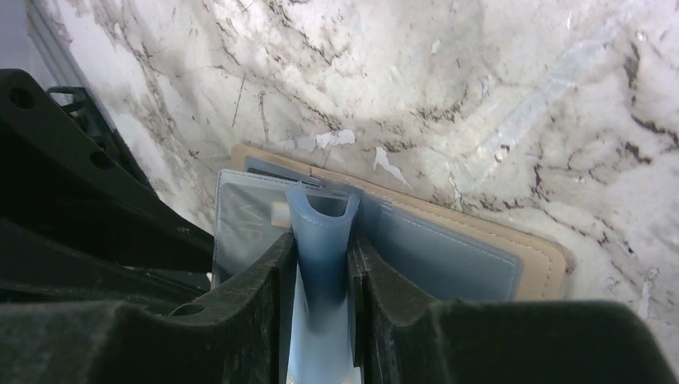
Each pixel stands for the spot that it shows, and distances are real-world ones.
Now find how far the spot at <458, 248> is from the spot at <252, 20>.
0.142 m
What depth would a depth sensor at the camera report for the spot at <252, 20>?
0.174 m
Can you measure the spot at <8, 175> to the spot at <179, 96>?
0.121 m
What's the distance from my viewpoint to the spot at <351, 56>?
0.139 m
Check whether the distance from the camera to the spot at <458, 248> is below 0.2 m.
yes
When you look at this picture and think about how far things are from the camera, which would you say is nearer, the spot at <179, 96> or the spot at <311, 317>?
the spot at <311, 317>
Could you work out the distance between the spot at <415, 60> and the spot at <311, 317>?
0.103 m
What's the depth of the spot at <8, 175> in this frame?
0.134 m
